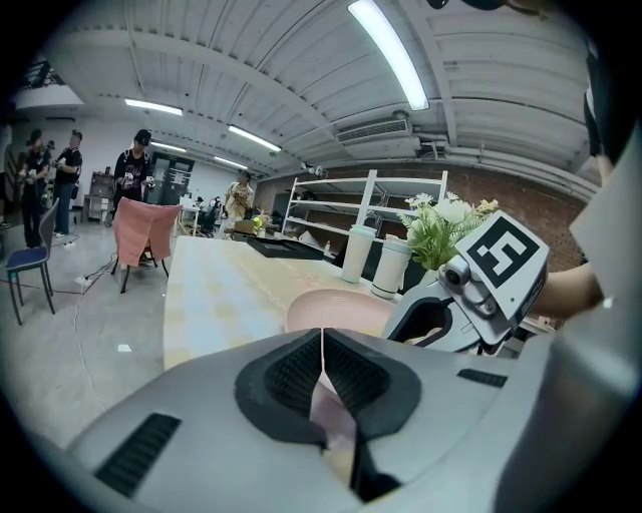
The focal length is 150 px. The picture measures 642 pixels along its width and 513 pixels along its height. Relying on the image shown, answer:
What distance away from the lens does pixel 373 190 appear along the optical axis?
7.999 ft

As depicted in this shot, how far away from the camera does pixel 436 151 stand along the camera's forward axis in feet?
5.556

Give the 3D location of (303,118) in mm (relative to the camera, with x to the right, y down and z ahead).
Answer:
(-338, -2598, 2295)

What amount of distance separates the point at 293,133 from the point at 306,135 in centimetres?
34.5

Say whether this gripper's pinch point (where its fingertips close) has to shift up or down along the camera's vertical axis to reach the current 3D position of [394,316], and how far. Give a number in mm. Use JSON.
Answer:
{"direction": "down", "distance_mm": 23}

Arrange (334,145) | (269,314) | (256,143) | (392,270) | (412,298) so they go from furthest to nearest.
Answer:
1. (256,143)
2. (334,145)
3. (392,270)
4. (269,314)
5. (412,298)

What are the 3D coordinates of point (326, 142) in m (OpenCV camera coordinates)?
(0.117, -2.515, 2.932)

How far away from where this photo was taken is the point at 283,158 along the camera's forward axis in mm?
4322

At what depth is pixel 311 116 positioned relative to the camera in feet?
6.565

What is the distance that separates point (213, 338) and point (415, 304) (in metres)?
0.237

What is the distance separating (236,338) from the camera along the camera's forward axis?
0.151m

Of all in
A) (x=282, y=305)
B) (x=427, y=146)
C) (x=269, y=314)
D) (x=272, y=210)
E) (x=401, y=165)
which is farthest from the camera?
(x=272, y=210)

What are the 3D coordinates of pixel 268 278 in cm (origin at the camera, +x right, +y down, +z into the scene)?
(-12.7, 5.6, 35.2)

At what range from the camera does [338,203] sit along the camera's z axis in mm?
2525

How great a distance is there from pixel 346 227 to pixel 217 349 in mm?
3033

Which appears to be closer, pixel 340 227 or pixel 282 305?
pixel 282 305

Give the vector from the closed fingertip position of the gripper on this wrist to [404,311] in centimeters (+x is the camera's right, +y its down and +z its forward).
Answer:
(9.3, 1.5, 5.5)

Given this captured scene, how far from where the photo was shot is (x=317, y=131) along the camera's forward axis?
8.499ft

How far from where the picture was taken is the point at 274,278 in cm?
36.7

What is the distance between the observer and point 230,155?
4.335 meters

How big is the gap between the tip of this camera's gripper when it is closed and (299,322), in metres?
0.103

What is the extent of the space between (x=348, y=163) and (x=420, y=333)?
3.607 meters

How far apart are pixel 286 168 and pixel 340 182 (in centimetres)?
319.8

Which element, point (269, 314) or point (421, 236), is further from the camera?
point (421, 236)

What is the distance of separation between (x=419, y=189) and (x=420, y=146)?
2.529 ft

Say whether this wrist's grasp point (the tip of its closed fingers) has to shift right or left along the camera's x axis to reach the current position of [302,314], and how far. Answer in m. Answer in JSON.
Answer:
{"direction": "left", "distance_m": 0.036}

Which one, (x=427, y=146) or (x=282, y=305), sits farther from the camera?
(x=427, y=146)
